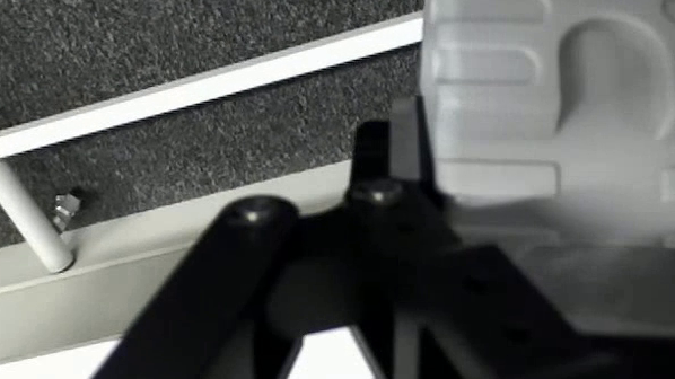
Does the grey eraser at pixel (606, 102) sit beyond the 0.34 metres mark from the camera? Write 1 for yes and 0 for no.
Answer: 0
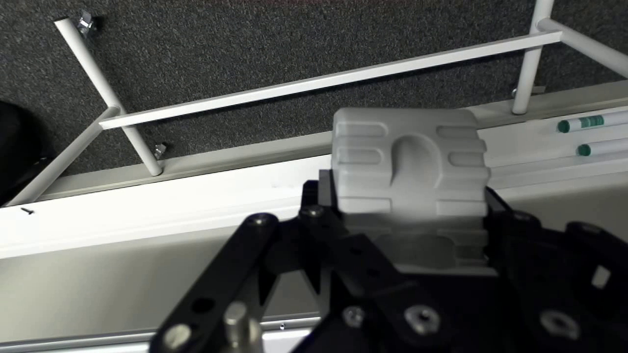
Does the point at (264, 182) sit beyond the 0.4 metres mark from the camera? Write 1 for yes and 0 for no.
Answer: 1
